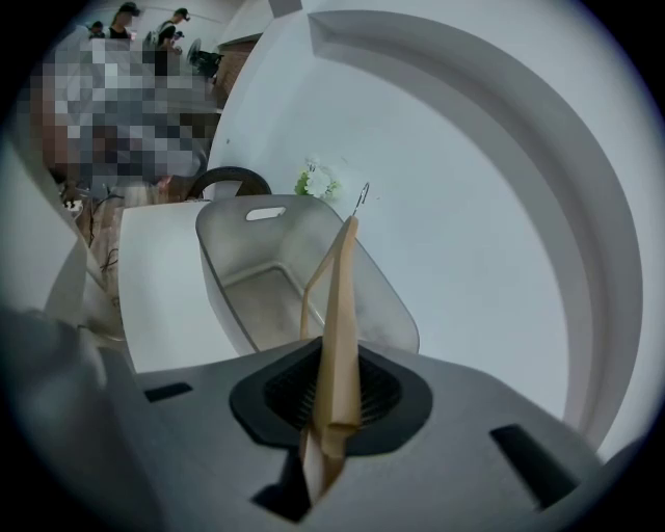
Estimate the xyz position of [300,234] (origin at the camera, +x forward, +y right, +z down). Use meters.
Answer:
(0.361, -0.076, -0.066)

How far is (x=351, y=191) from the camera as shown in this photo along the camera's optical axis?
481 mm

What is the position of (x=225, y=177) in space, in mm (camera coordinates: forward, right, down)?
(738, -620, -493)

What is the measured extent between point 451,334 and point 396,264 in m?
0.272

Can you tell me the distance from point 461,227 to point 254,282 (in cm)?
53.6

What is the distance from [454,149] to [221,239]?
21.50 inches

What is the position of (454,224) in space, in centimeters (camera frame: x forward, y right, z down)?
(33.1, 30.5, -9.4)

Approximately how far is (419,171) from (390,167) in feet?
0.274

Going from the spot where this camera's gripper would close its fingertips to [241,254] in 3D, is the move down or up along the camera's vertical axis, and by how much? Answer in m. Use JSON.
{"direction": "up", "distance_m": 0.070}

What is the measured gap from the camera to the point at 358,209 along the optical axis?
48.0 cm

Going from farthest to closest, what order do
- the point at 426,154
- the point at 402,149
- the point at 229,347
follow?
1. the point at 402,149
2. the point at 426,154
3. the point at 229,347

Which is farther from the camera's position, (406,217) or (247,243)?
(406,217)

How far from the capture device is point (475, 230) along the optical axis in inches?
11.86

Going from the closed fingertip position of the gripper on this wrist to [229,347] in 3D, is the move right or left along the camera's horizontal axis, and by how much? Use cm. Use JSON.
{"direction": "left", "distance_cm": 21.1}

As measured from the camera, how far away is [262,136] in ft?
2.284

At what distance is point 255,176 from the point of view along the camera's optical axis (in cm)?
73.9

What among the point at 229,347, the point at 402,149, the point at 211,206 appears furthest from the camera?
the point at 402,149

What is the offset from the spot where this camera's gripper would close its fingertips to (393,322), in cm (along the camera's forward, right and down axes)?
(19.9, 13.4, 7.4)

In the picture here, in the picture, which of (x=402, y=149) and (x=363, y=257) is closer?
(x=363, y=257)

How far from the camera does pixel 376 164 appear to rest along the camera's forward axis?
1.360 ft

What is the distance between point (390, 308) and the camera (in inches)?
12.06

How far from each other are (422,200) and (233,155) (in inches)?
38.53

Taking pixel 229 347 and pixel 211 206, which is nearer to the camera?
pixel 211 206

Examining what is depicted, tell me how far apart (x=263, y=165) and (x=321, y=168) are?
58.3cm

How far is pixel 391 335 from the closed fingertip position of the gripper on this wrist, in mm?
263

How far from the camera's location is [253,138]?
0.678 metres

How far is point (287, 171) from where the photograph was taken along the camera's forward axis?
0.646 meters
